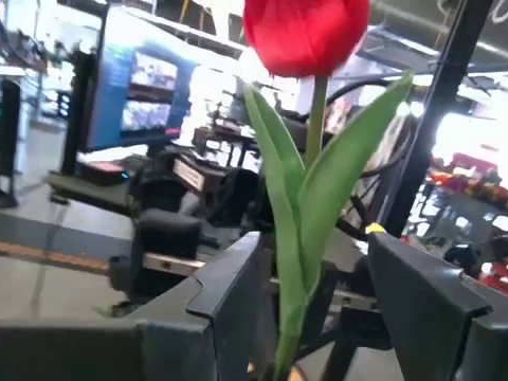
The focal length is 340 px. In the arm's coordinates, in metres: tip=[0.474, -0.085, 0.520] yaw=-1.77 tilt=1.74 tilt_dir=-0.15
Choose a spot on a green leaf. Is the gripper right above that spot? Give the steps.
Green leaf: pixel (336, 170)
Where the gripper would land: (317, 253)
Error right in the picture ~ -0.003 m
Error up in the picture ~ -0.005 m (as if seen from straight overhead; perspective puts the point's pixel above the landing spot)
Picture right, in the arm's axes = (cos(yaw), sin(yaw)) = (cos(-1.77), sin(-1.77)) = (-0.198, -0.980)
Picture up, in the arm's axes = (-sin(yaw), cos(yaw)) = (0.980, -0.198)
Move = error right * picture right + error up * picture up = -0.003 * (-0.198, -0.980) + (-0.005) * (0.980, -0.198) = (-0.004, 0.004) m
Goal = tip + move = (0.474, -0.085) + (-0.004, 0.004) = (0.470, -0.081) m
Distance to move = sqrt((-0.004)**2 + 0.004**2) = 0.006 m
Lined up (within 0.02 m)? 0.006 < 0.02, so yes
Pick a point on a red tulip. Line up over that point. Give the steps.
Red tulip: pixel (302, 32)
Where the gripper would land: (317, 253)
Error right in the picture ~ -0.023 m
Error up in the picture ~ -0.001 m
Picture right, in the arm's axes = (cos(yaw), sin(yaw)) = (cos(-1.77), sin(-1.77)) = (-0.198, -0.980)
Picture up, in the arm's axes = (-sin(yaw), cos(yaw)) = (0.980, -0.198)
Move = error right * picture right + error up * picture up = -0.023 * (-0.198, -0.980) + (-0.001) * (0.980, -0.198) = (0.004, 0.023) m
Goal = tip + move = (0.474, -0.085) + (0.004, 0.023) = (0.478, -0.062) m
Distance to move = sqrt(0.004**2 + 0.023**2) = 0.023 m
Lined up to begin with (within 0.02 m)? 0.023 >= 0.02, so no
